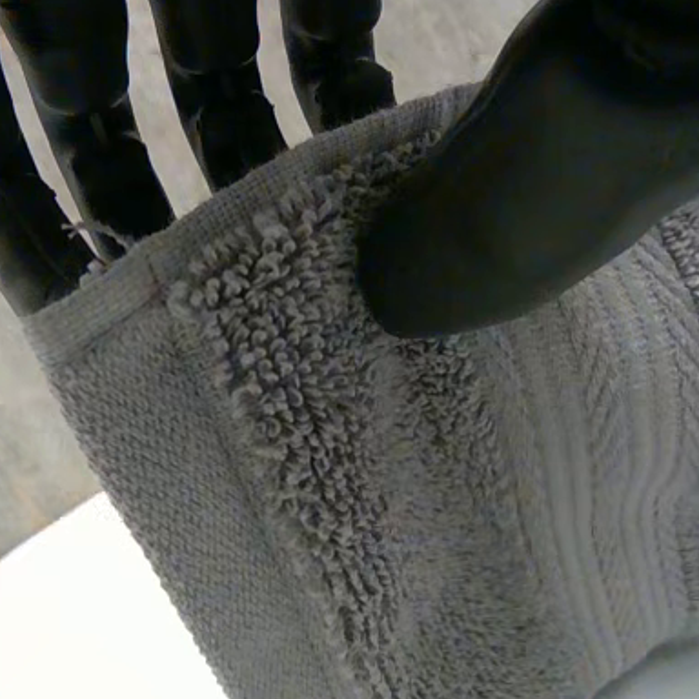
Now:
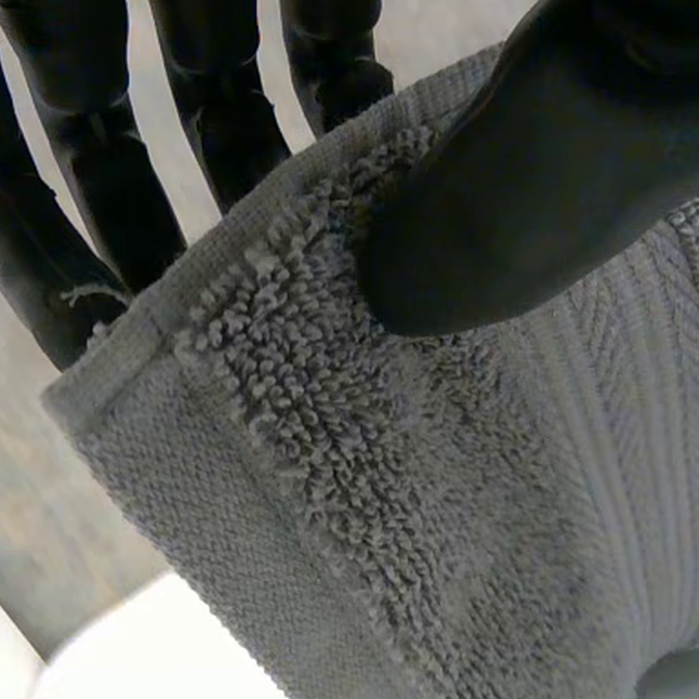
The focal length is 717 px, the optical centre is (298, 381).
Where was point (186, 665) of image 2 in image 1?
[110, 579]
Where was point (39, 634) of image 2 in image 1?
out of view
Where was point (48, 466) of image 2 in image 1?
out of view
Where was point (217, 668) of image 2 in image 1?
[140, 580]
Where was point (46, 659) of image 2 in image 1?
out of view
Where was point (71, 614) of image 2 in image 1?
out of view
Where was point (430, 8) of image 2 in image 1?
out of view
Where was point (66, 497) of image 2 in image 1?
out of view
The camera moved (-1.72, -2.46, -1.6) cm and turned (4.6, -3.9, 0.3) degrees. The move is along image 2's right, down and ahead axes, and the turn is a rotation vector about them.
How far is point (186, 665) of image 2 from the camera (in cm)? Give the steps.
Same point in image 1: (110, 579)
Lens distortion: small
Corrected for the turn = (110, 579) rotated by (-4.6, 3.9, -0.3) degrees = (158, 640)
Shift in x = 158 - 186 = -28 px
Pixels from centre = 158 - 298 = -140 px
Depth = (focal length * move right - pixels from centre * move ahead) / shift = (717 * (-1.72) - (-140) * (-1.6)) / (-28) = (-1233.24 - 224) / (-28) = -1457.24 / (-28) = 52.0 cm
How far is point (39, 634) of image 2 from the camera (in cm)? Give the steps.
Same point in image 1: out of view, so can't triangulate
Depth ≈ 70.7 cm
